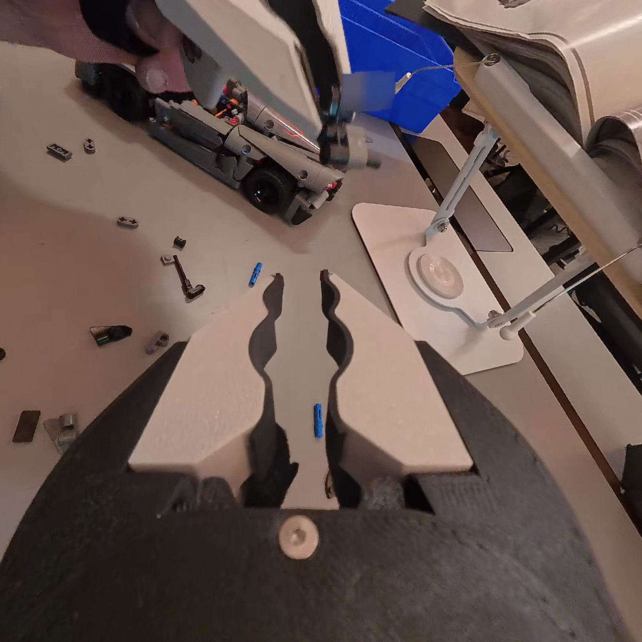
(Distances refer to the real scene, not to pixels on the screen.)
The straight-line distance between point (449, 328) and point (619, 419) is 0.248 metres.
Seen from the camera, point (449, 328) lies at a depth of 0.361 metres.
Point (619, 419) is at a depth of 0.420 metres.
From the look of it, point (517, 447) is 0.070 metres from the camera.
